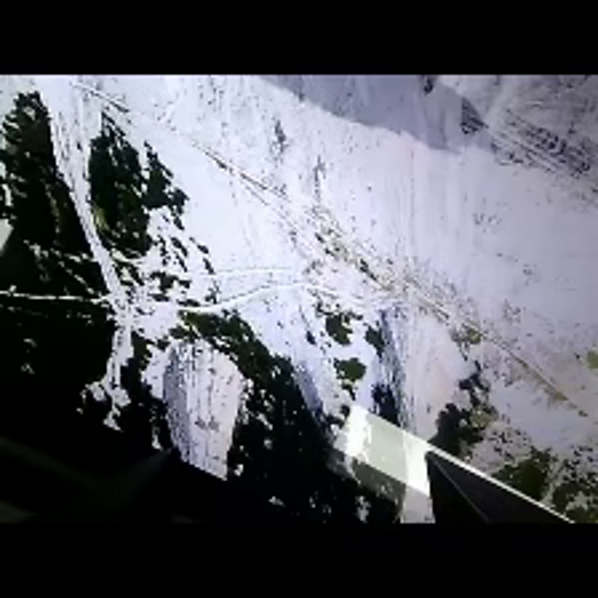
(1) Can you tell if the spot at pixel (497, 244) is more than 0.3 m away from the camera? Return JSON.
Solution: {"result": true}
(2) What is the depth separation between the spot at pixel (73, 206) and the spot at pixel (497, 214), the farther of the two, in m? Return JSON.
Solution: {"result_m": 0.074}
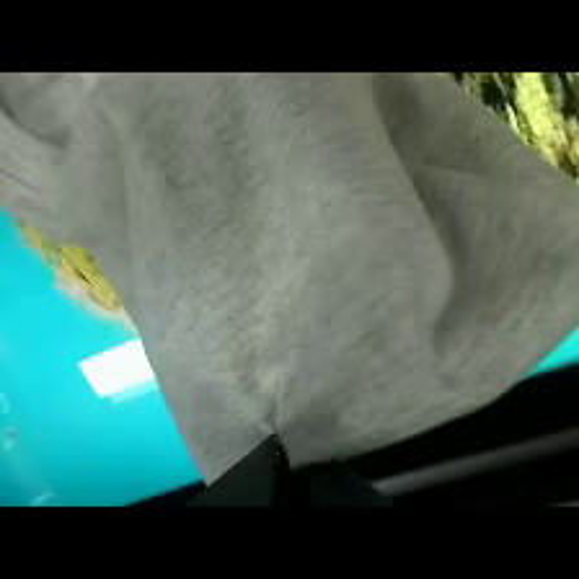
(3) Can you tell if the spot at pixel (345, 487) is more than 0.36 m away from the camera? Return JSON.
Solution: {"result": false}
